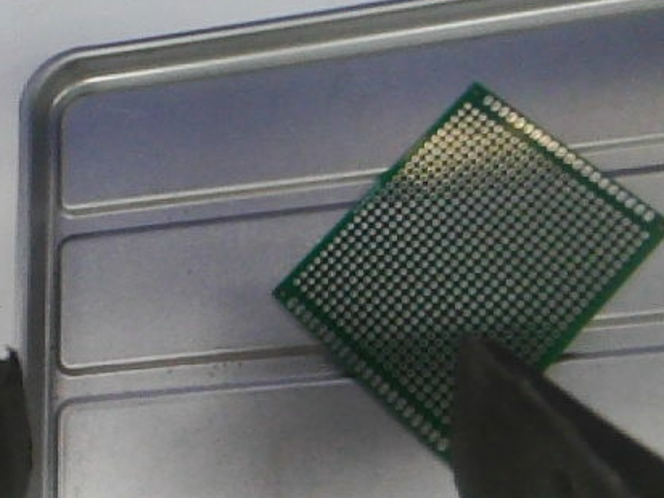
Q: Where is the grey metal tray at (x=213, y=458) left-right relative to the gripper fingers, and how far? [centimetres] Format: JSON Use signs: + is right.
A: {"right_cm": -0.6}
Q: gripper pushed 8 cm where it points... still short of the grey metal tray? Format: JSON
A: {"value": false}
